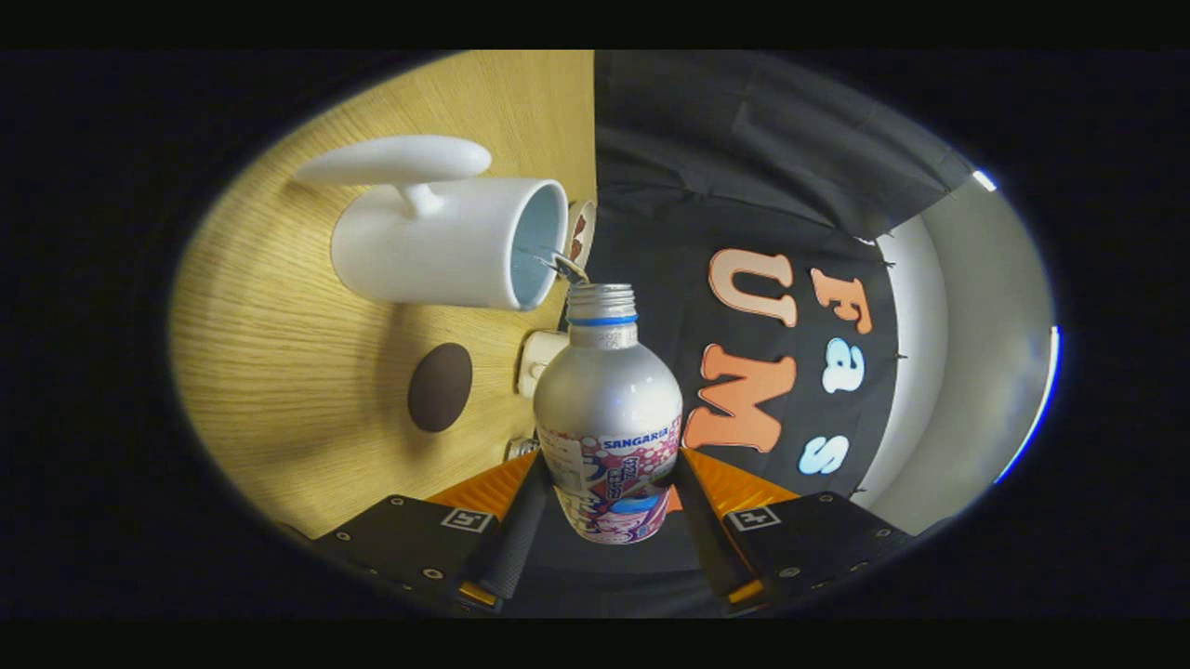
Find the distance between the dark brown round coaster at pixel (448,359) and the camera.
23.2 centimeters.
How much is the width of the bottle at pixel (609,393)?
5.7 centimeters.
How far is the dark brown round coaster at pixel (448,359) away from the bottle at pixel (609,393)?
18.4 centimeters.
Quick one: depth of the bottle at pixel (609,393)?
10.4 centimeters.
